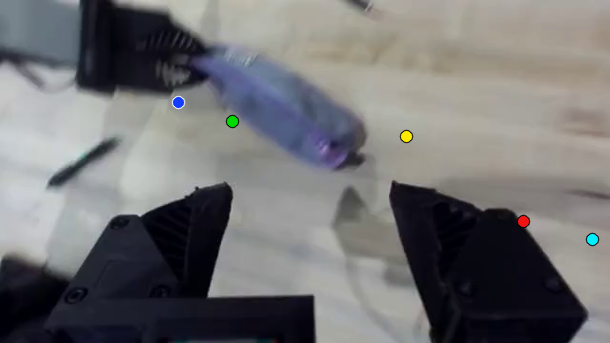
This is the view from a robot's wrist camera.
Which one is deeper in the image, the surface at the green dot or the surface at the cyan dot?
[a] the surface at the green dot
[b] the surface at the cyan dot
[a]

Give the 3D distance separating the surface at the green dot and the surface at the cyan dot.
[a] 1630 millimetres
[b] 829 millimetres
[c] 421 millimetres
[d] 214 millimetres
[c]

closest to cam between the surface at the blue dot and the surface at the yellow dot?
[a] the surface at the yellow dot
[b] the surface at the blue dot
[a]

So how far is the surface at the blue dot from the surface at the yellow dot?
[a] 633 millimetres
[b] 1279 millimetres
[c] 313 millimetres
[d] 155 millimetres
[c]

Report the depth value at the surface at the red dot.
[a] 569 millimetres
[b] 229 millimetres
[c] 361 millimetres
[c]

